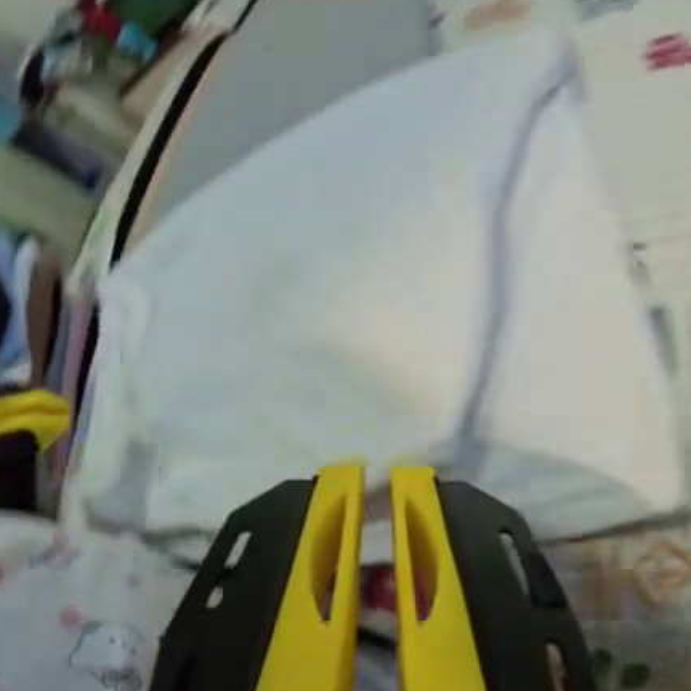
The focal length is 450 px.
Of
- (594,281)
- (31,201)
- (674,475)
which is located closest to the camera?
(674,475)

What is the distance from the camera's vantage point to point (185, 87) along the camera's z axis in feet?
3.354

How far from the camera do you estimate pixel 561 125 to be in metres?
0.306

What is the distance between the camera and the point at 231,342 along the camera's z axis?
40.2 cm

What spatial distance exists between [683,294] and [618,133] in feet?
0.462

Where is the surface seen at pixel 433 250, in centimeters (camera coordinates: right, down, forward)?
(5.8, -6.6, 30.8)

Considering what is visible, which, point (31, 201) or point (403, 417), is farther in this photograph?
point (31, 201)

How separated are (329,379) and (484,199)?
0.543 feet

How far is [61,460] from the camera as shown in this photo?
56.6 centimetres

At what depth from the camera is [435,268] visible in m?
0.301

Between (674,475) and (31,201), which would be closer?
(674,475)

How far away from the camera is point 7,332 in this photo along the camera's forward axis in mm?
573

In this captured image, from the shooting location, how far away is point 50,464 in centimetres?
55.4

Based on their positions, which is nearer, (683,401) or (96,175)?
(683,401)

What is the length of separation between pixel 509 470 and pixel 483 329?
0.085 metres

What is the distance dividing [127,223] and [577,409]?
0.848m

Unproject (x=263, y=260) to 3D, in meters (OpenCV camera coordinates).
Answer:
(-0.074, -0.079, 0.419)

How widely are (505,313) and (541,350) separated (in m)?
0.034

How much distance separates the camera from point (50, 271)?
75.3cm

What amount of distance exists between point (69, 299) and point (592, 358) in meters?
0.858

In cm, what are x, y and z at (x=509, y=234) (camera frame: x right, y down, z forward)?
(10.5, -7.7, 29.0)

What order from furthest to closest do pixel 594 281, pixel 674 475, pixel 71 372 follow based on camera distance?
pixel 71 372 → pixel 594 281 → pixel 674 475

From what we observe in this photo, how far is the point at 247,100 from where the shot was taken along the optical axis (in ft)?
2.221
